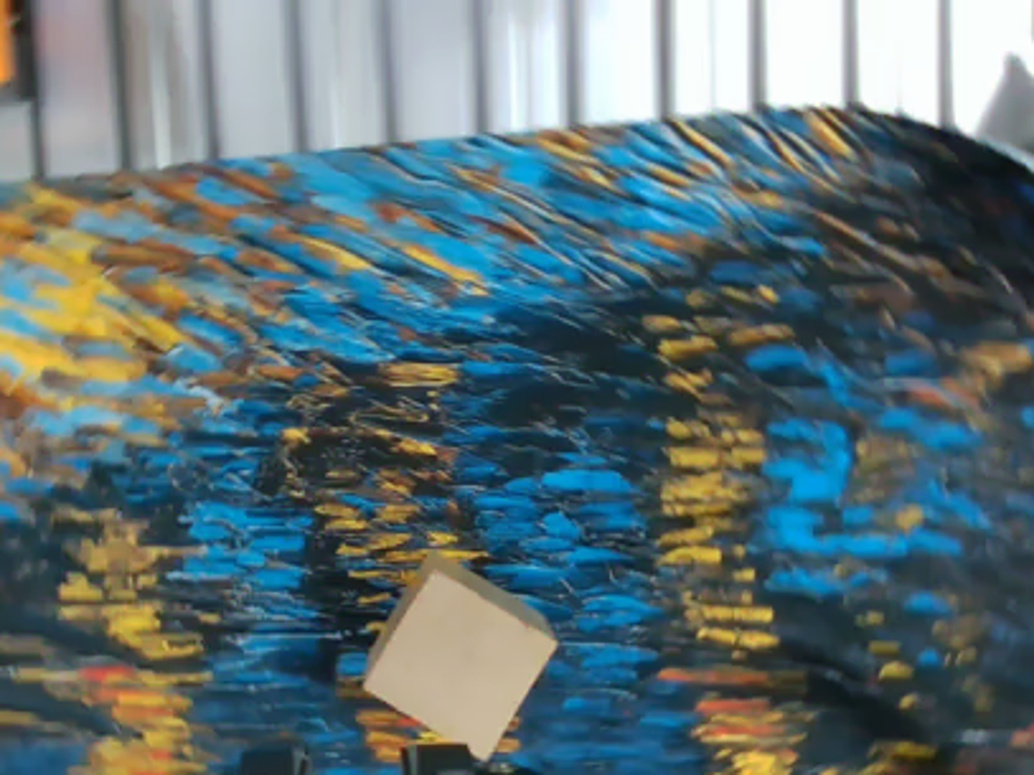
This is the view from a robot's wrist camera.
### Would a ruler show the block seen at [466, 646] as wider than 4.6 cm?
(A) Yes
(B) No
A

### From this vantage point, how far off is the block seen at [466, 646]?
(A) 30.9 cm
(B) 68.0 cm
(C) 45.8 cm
C

